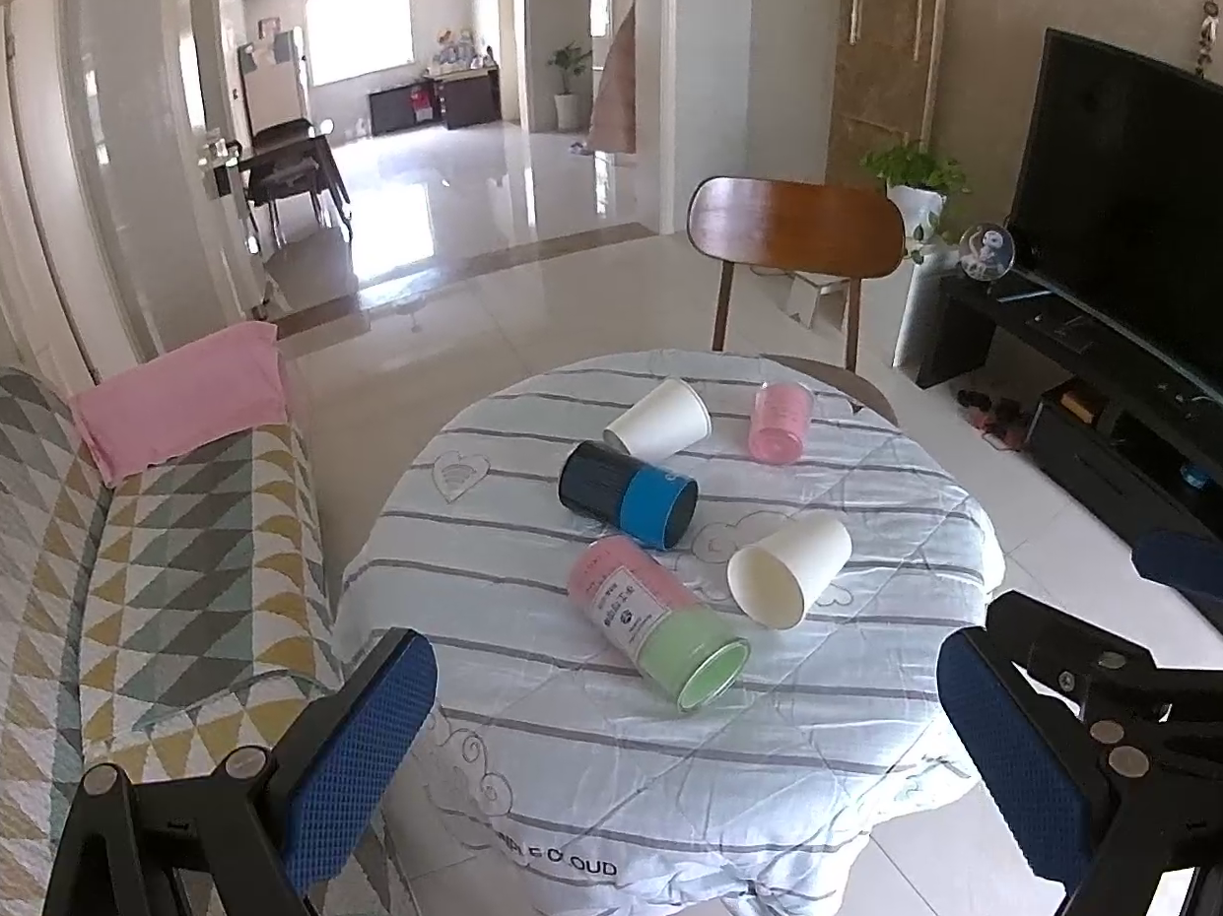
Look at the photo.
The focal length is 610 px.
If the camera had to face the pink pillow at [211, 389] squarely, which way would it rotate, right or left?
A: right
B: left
B

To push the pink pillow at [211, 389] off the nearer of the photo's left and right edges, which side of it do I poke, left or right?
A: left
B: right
B

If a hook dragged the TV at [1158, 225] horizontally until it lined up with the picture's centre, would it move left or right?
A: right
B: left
B

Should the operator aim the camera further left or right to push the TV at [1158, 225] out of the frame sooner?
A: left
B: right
A

